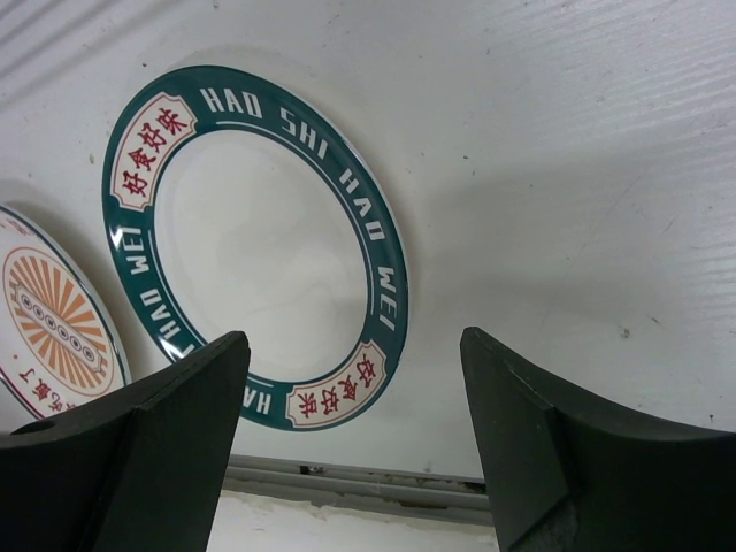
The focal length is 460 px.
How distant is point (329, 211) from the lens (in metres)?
0.20

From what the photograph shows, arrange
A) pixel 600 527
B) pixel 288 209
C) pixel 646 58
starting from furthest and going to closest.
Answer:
pixel 288 209
pixel 646 58
pixel 600 527

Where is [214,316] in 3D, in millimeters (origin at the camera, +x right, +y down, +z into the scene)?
(-88, 21, 257)

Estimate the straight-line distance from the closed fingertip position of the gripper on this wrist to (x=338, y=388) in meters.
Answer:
0.08

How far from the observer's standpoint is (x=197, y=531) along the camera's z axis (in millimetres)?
105

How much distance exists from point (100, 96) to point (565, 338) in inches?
10.15

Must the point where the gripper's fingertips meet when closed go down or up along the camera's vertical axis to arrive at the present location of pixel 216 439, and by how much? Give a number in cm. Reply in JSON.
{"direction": "down", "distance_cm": 2.3}

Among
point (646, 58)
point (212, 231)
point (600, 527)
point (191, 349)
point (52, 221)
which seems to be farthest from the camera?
point (52, 221)

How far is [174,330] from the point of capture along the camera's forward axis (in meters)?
0.27

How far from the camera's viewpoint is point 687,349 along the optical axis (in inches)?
6.15

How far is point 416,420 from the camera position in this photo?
0.22 metres

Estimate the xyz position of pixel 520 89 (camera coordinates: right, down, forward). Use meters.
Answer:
(0.050, -0.063, 0.150)

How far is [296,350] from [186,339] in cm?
7.4

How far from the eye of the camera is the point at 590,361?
6.82 inches

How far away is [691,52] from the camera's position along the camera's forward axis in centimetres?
12.8

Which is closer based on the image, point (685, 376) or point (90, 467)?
point (90, 467)

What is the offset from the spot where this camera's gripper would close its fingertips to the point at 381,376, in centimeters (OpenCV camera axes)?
(1.0, 2.4, 5.4)

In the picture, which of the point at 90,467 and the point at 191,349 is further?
the point at 191,349

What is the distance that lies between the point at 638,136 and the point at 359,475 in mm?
215

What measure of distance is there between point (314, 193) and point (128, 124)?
0.319 ft

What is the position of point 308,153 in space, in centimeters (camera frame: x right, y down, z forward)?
(-2.6, -5.2, 18.9)

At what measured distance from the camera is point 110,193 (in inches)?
9.33

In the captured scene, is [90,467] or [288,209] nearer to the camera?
[90,467]

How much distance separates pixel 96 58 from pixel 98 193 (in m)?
0.08

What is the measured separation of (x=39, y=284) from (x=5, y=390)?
0.20 metres

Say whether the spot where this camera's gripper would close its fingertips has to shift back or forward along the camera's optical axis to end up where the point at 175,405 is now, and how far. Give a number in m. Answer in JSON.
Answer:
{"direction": "back", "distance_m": 0.055}

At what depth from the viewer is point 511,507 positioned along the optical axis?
0.324 ft
